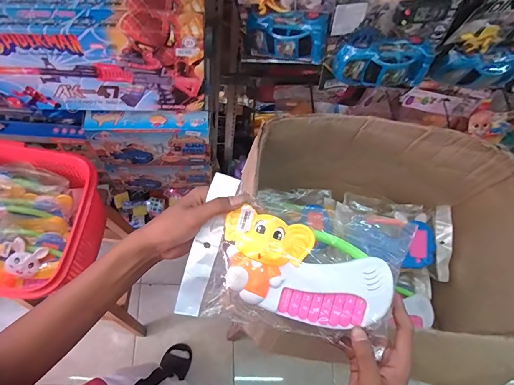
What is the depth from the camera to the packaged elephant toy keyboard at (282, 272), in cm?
38.7
